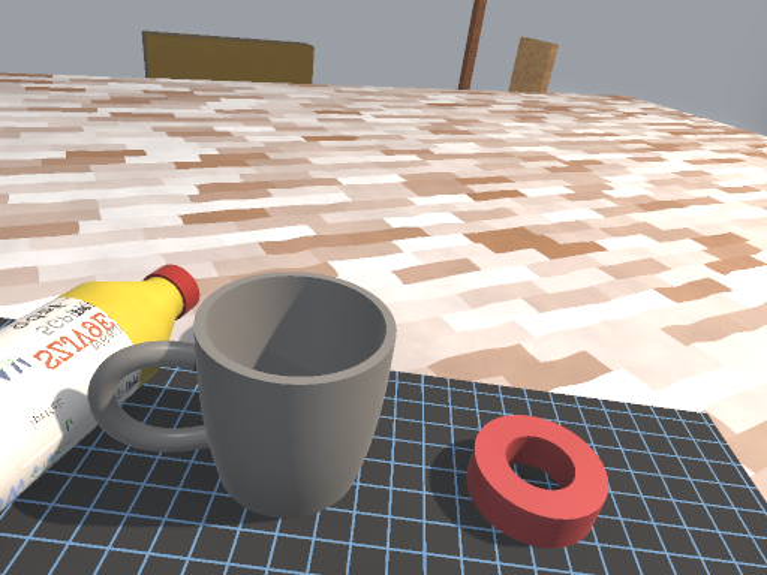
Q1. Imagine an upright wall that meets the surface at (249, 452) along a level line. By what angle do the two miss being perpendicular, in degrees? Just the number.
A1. 86

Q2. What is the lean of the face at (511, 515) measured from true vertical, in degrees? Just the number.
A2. 0

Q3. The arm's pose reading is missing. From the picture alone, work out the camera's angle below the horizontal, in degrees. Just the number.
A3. 30

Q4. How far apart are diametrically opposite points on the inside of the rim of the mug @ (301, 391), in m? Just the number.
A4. 0.072

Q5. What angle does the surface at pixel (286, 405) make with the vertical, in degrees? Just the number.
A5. 0

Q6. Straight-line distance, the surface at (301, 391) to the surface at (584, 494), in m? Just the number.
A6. 0.137

